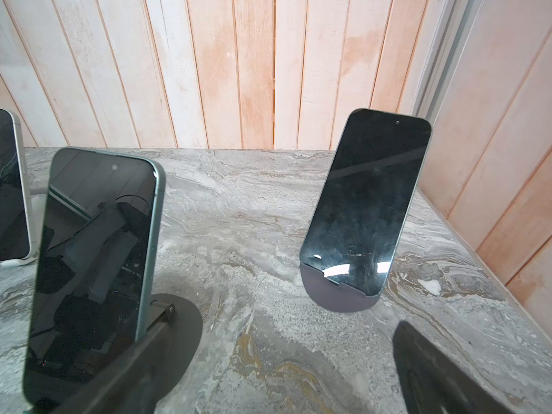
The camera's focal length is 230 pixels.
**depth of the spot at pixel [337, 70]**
41.1cm

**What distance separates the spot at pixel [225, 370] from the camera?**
18.4cm

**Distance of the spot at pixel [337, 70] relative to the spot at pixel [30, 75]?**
55.2cm

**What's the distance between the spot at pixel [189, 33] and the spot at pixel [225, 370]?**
45.2cm

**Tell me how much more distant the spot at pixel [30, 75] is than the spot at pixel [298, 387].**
24.4cm

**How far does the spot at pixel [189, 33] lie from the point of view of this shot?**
38.5cm

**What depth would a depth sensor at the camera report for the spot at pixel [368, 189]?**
19.6cm

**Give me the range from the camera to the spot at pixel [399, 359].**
9.1cm

